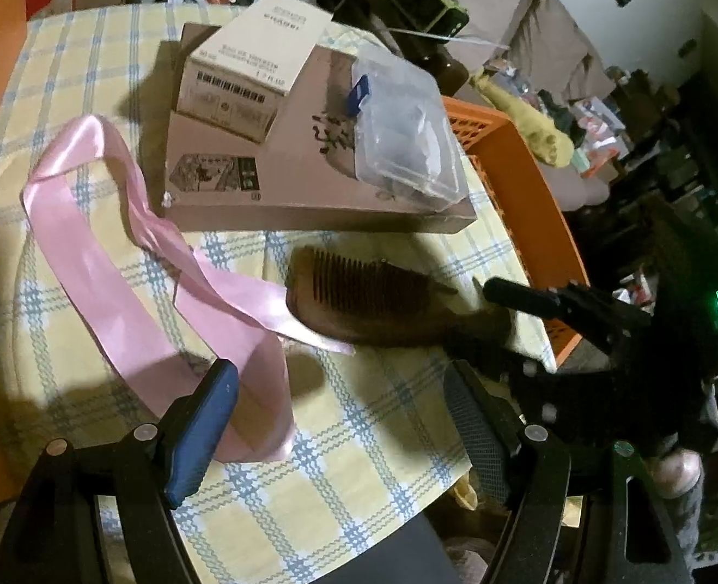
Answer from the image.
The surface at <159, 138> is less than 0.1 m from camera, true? nope
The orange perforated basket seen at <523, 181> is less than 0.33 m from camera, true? nope
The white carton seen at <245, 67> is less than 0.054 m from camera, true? nope
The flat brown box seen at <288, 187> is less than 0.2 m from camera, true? yep
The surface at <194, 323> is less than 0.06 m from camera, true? nope
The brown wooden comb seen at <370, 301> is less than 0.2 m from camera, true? yep
